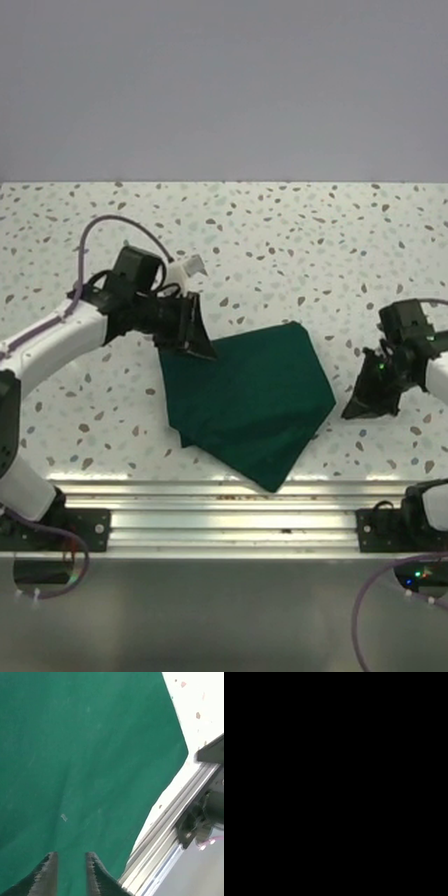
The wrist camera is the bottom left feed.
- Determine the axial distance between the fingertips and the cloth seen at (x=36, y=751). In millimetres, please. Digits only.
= 119
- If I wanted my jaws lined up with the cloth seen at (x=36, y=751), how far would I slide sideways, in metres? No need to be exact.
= 0.04 left
